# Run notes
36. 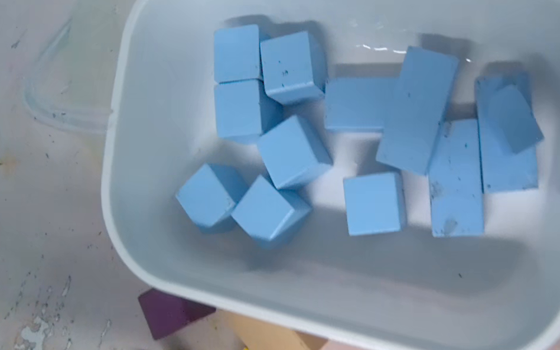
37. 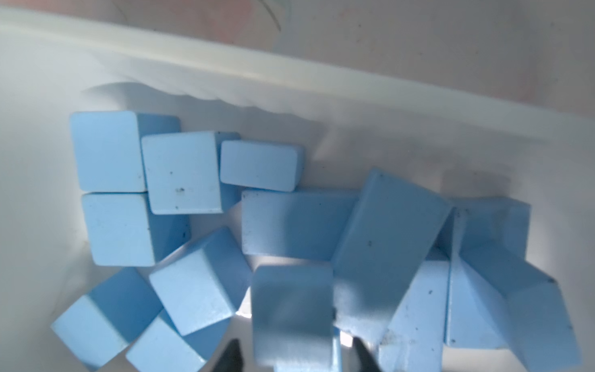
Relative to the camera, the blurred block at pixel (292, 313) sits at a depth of 10.1 cm.
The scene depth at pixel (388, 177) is 9.9 cm.
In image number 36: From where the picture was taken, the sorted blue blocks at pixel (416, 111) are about 20.7 cm away.
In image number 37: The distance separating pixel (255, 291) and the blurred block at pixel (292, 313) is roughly 1.6 cm.
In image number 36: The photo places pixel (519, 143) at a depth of 18.3 cm.
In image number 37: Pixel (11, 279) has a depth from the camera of 11.3 cm.
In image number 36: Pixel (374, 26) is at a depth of 23.4 cm.
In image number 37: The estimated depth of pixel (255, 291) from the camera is 10.3 cm.
